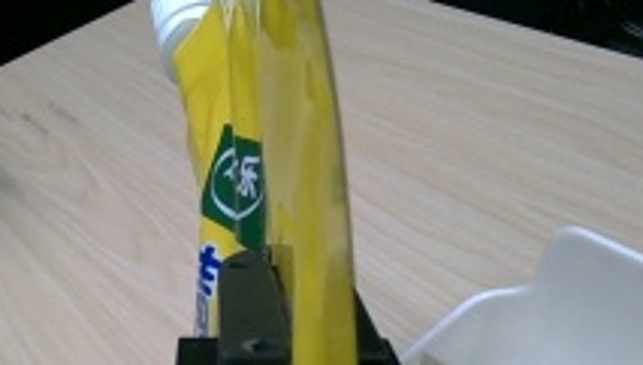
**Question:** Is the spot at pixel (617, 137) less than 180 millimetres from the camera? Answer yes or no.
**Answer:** no

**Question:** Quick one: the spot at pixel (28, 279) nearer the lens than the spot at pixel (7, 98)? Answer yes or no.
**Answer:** yes

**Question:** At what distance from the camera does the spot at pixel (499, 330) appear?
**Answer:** about 295 millimetres

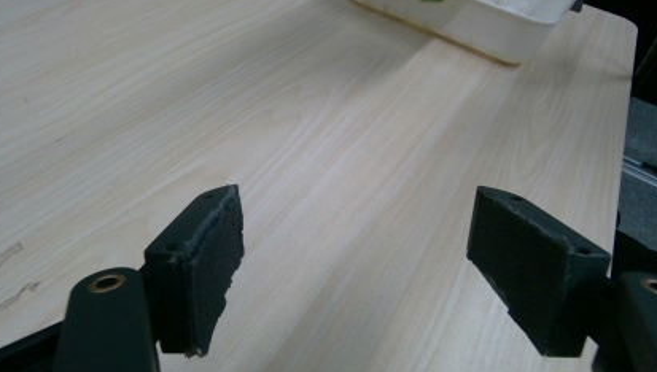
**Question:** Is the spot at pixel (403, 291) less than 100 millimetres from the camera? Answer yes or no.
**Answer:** no

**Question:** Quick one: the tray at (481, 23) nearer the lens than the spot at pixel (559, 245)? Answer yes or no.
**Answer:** no

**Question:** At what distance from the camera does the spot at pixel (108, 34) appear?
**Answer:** about 307 millimetres

